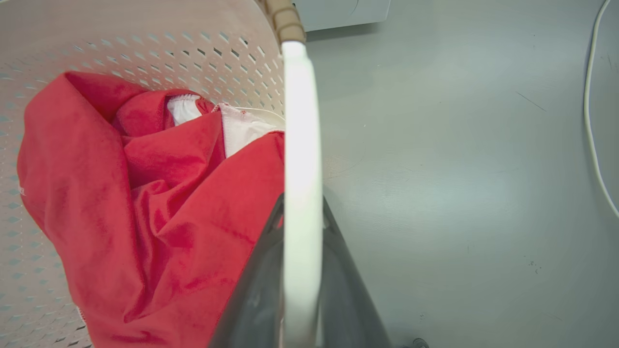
Query: Q: distance between the surface at <409, 216> and the surface at <426, 174>? Answer in mm. Just the number.
Result: 54
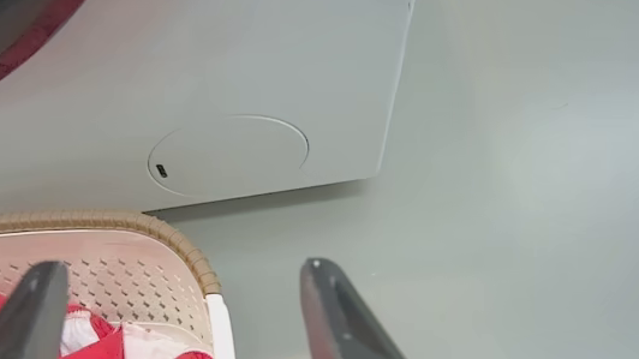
Query: Q: distance between the surface at <173, 307> and the surface at <224, 57>? Answer in mm. Just the number.
Result: 151
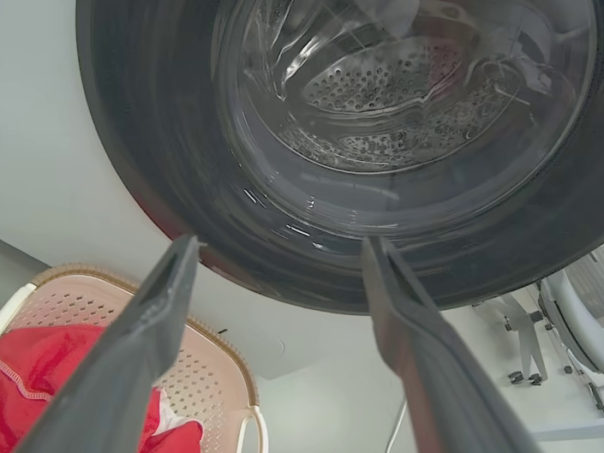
Query: Q: distance between the surface at <505, 216> and the surface at <230, 119>? Answer in mm. Just the number.
Result: 277
